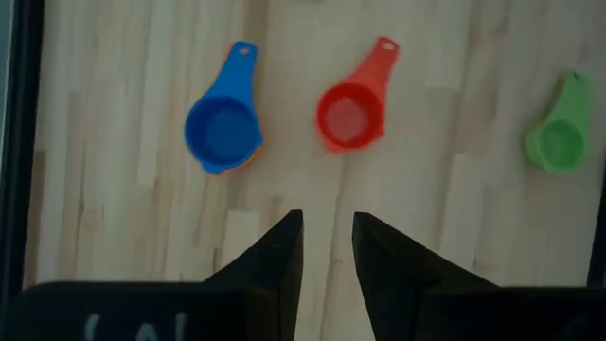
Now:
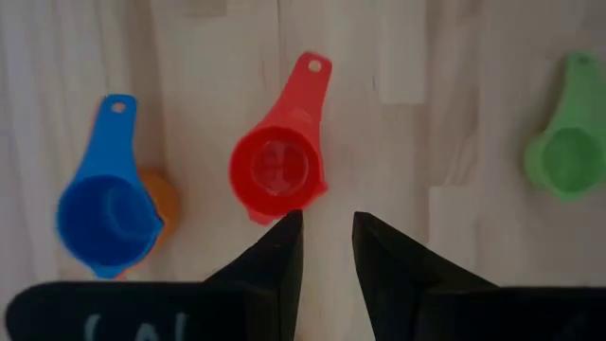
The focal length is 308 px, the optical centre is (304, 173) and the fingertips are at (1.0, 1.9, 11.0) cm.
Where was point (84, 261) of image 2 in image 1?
[198, 158]
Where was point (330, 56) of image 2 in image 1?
[396, 44]
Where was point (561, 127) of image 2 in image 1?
[557, 119]
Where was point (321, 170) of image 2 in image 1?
[382, 119]
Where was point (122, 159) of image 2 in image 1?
[243, 88]
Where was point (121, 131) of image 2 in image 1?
[245, 67]
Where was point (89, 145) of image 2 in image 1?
[220, 73]
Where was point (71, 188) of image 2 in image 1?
[201, 102]
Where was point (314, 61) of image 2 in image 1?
[387, 43]
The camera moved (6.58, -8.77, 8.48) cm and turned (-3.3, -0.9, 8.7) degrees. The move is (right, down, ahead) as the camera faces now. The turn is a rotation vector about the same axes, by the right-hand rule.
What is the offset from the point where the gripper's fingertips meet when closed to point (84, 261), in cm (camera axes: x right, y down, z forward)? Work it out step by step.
In image 1: (198, 158)
Lens distortion: small
Without the rotation = (198, 158) rotated by (3.3, 0.9, -8.7) degrees = (201, 156)
Shift in x = 201 - 84 = 117 px
Pixels from centre = 201 - 304 = -103 px
Depth = (focal length * move right - pixels from centre * move ahead) / shift = (308 * 6.58 - (-103) * 8.48) / 117 = (2026.64 - (-873.44)) / 117 = 2900.08 / 117 = 24.8 cm
Right of the camera: about -18.0 cm
Down from the camera: about 7.2 cm
From the fingertips = (right, down, depth) - fingertips = (-18.0, 7.2, 24.8) - (1.0, 1.9, 11.0) = (-19.0, 5.3, 13.8) cm
Between the fingers? no
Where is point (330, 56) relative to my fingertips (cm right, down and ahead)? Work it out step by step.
In image 1: (396, 44)
Lens distortion: small
Without the rotation = (396, 44) rotated by (3.3, 0.9, -8.7) degrees = (381, 9)
Shift in x = 381 - 330 = 51 px
Pixels from centre = 381 - 304 = 77 px
Depth = (focal length * move right - pixels from centre * move ahead) / shift = (308 * 6.58 - 77 * 8.48) / 51 = (2026.64 - 652.96) / 51 = 1373.68 / 51 = 26.9 cm
Right of the camera = (x - centre x) * depth / focal length = (330 - 304) * 26.9 / 308 = 2.3 cm
Down from the camera = (y - centre y) * depth / focal length = (56 - 173) * 26.9 / 308 = -10.2 cm
From the fingertips = (right, down, depth) - fingertips = (2.3, -10.2, 26.9) - (1.0, 1.9, 11.0) = (1.3, -12.1, 15.9) cm
Between the fingers? no
